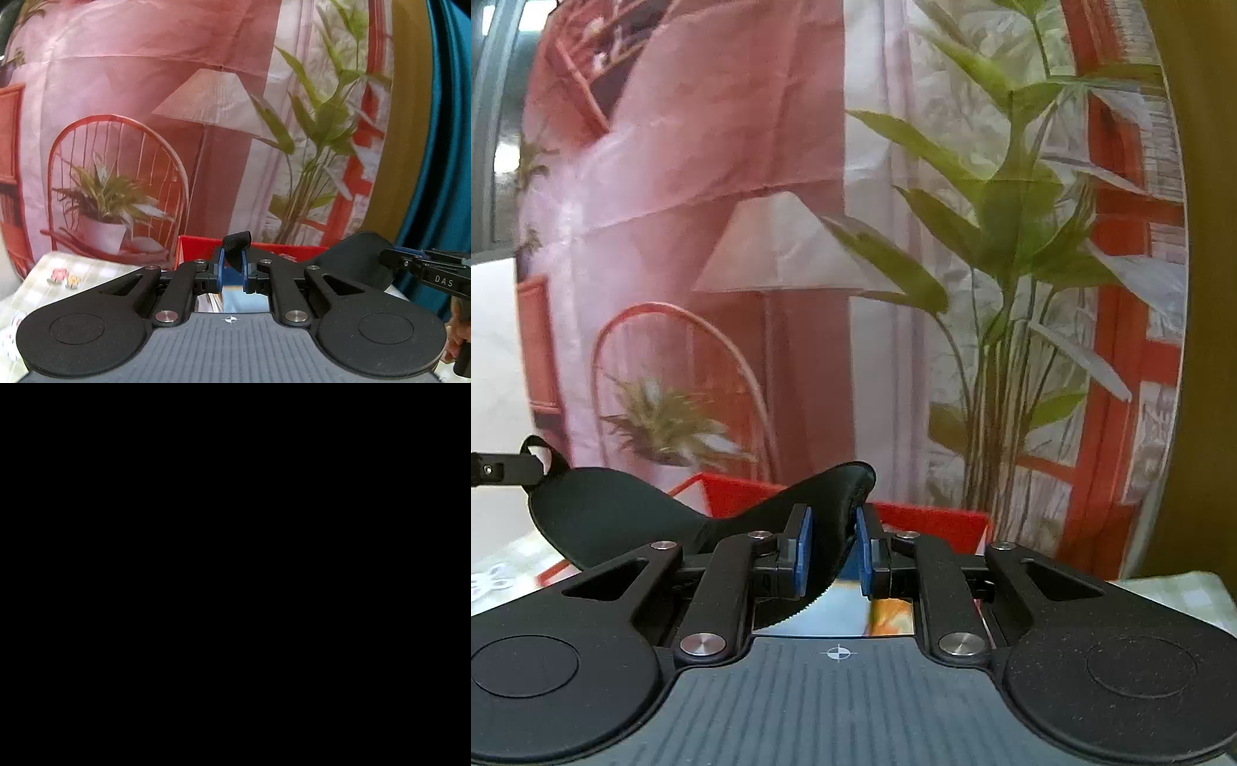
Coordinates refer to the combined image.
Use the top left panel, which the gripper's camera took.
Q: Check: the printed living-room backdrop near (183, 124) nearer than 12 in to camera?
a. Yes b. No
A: b
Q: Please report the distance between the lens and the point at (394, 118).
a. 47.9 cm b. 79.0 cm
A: a
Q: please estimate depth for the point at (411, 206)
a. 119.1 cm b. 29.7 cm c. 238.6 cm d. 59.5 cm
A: d
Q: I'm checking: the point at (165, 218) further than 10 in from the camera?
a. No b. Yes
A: b
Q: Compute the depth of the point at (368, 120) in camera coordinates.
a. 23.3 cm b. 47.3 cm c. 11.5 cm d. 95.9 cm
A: b
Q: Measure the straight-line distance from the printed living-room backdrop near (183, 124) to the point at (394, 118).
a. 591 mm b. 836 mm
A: a
